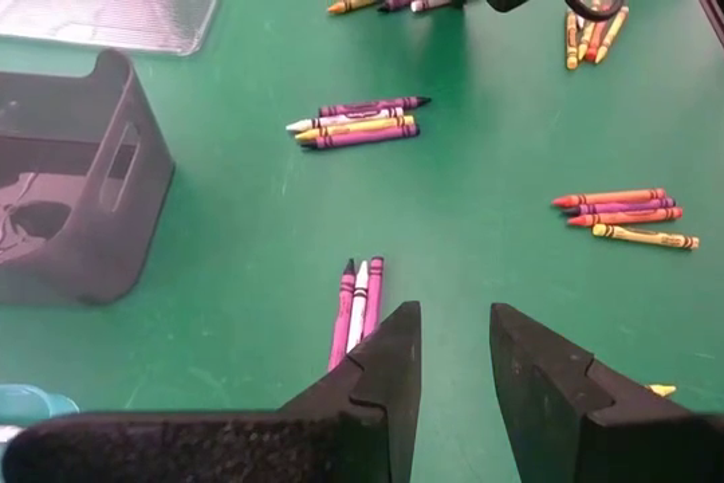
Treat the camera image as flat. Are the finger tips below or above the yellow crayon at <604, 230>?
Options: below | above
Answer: below
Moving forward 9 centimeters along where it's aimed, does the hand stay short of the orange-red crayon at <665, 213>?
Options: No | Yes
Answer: Yes
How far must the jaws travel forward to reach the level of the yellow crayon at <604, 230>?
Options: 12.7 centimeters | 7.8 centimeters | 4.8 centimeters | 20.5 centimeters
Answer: 20.5 centimeters
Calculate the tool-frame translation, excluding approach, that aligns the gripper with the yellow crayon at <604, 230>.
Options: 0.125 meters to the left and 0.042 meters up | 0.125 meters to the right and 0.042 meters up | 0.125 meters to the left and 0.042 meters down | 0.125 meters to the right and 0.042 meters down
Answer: 0.125 meters to the right and 0.042 meters down
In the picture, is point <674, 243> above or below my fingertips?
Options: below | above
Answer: above
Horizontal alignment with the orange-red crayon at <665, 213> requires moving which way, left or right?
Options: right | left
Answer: right
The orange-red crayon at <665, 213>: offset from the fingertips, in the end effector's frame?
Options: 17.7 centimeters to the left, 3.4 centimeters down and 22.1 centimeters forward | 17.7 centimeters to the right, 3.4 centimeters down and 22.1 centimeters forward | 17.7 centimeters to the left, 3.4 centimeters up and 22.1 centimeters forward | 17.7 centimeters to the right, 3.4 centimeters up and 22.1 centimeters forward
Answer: 17.7 centimeters to the right, 3.4 centimeters down and 22.1 centimeters forward
